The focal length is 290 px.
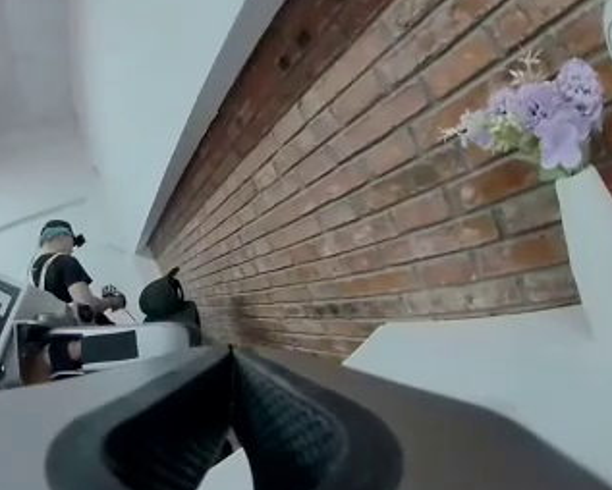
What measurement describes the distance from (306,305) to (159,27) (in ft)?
3.045

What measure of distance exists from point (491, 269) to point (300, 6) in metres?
0.596

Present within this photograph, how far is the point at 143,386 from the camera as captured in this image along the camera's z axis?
6.6cm

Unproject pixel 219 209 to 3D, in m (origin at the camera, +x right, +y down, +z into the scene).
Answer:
(-0.335, -0.136, 1.093)

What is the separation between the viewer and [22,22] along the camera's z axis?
104.4cm

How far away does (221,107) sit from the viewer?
31.34 inches

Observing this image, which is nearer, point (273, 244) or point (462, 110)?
point (462, 110)

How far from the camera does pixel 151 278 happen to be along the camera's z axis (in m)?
2.471

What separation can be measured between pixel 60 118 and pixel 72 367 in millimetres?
3437

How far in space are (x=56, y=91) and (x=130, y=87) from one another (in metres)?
2.061

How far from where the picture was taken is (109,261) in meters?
2.310

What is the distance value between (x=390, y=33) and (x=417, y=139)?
0.180 meters

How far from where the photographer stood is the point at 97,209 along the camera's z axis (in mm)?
2322

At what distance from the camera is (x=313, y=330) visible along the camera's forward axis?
0.949 m

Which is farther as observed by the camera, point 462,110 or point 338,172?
point 338,172

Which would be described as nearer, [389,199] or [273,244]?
[389,199]

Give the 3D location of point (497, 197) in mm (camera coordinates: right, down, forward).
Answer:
(295, -63, 427)

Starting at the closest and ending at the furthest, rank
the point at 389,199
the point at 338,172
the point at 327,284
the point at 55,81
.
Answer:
the point at 389,199, the point at 338,172, the point at 327,284, the point at 55,81

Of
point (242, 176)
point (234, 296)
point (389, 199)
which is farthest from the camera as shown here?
point (234, 296)

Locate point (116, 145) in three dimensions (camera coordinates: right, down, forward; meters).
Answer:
(-1.071, -0.562, 1.370)

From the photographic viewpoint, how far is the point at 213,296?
1.556m

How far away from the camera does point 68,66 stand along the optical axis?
1690mm

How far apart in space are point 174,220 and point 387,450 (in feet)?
5.539
